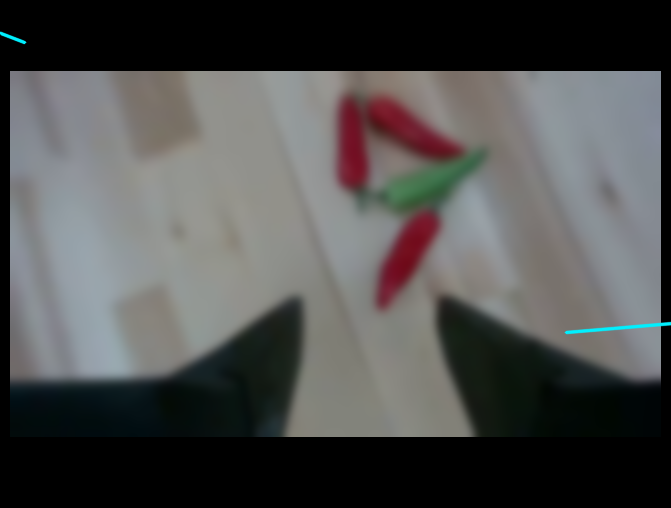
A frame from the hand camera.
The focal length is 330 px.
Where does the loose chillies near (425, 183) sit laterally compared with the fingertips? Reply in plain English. 3.2 centimeters right, more or less.
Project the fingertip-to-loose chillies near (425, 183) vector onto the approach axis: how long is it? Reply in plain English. 7.5 centimeters more.
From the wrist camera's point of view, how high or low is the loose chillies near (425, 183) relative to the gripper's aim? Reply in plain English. Shift 3.1 centimeters up to line up.
